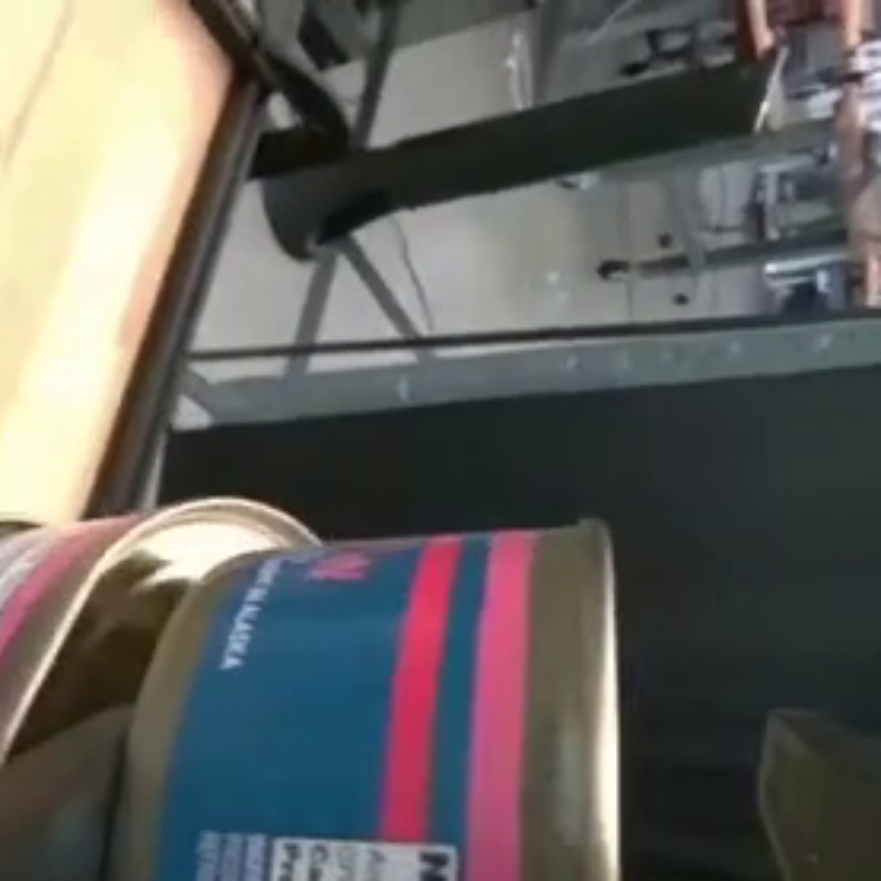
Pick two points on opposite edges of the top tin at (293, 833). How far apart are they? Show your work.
Physical size ≈ 4.1 cm
Edges: (119, 833), (615, 833)
Size in the image = 615 - 119 = 496 px
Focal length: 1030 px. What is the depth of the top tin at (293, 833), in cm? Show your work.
Distance = focal length · physical size / size in the image = 1030 · 4.1 / 496 = 8.5 cm
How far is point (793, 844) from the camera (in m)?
0.096
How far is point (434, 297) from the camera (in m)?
2.795
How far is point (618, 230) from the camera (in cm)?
390.9
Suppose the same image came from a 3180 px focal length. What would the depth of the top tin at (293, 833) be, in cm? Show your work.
Distance = focal length · physical size / size in the image = 3180 · 4.1 / 496 = 26.3 cm
